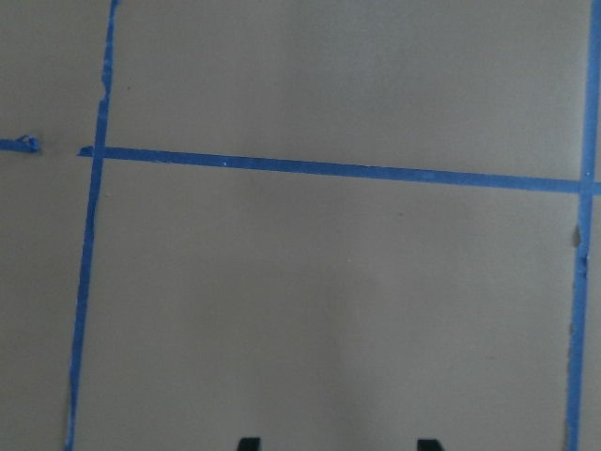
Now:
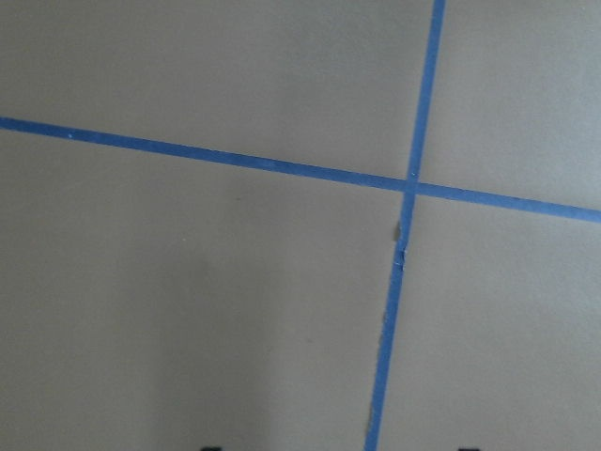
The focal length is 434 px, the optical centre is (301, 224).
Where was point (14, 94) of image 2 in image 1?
[167, 128]
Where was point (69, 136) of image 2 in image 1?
[224, 164]
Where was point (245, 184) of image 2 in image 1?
[406, 199]
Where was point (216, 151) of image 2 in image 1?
[373, 167]
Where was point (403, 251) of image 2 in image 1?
[585, 257]
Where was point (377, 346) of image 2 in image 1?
[566, 360]
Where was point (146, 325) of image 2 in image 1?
[318, 350]
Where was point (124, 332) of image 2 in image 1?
[296, 358]
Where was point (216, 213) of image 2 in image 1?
[379, 231]
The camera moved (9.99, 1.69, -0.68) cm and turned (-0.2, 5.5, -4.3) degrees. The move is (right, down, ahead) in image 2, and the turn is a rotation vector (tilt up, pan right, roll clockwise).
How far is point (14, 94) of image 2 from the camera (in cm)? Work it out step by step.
In image 1: (167, 128)
Lens distortion: small
Without the rotation = (167, 128) rotated by (0.2, -5.5, 4.3) degrees = (128, 111)
Shift in x = 128 − 14 = 114 px
Pixels from centre = 128 − 301 = -173 px
Depth = (focal length × move right − pixels from centre × move ahead) ÷ shift = (434 × 9.99 − (-173) × (-0.68)) ÷ 114 = (4335.66 − 117.64) ÷ 114 = 4218.02 ÷ 114 = 37.0 cm
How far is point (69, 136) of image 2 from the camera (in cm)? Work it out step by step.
In image 1: (224, 164)
Lens distortion: small
Without the rotation = (224, 164) rotated by (0.2, -5.5, 4.3) degrees = (185, 154)
Shift in x = 185 − 69 = 116 px
Pixels from centre = 185 − 301 = -116 px
Depth = (focal length × move right − pixels from centre × move ahead) ÷ shift = (434 × 9.99 − (-116) × (-0.68)) ÷ 116 = (4335.66 − 78.88) ÷ 116 = 4256.78 ÷ 116 = 36.7 cm
